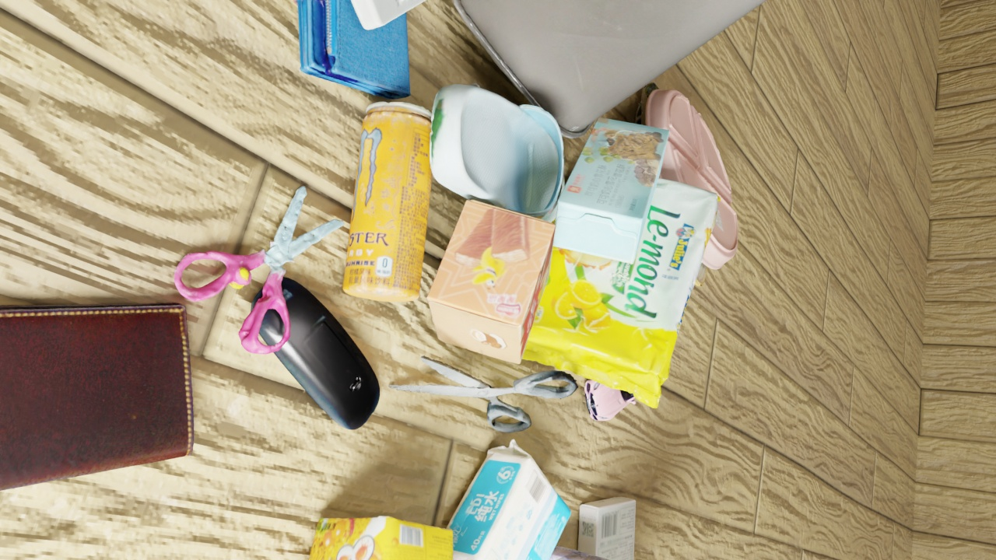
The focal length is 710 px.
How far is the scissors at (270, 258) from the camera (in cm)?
48.8
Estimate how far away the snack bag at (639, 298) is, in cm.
71.2
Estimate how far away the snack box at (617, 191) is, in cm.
67.1
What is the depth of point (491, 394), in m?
0.616
